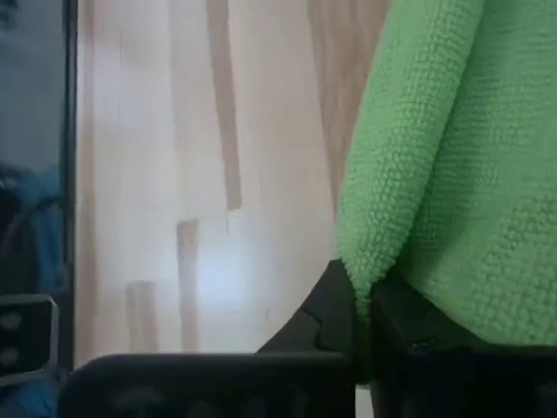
(1) Is the camera more than 200 mm away from the green towel at (368, 251)?
A) Yes B) No
Solution: B
(2) Compared with the spot at pixel (219, 233), is the spot at pixel (544, 283) farther from the camera?
A) No B) Yes
Solution: A
(3) The spot at pixel (251, 326) or the spot at pixel (87, 17): which one is nearer the camera?
A) the spot at pixel (251, 326) B) the spot at pixel (87, 17)
Solution: A
(4) please estimate depth for the spot at pixel (348, 252)
A) 443 mm B) 102 mm C) 212 mm D) 926 mm
Solution: B
(5) Range to the spot at pixel (107, 276)?
A) 1073 mm B) 380 mm C) 226 mm D) 638 mm
Solution: C
(6) Depth of the spot at pixel (281, 19) from the viewer?
A) 226 mm B) 160 mm
Solution: B
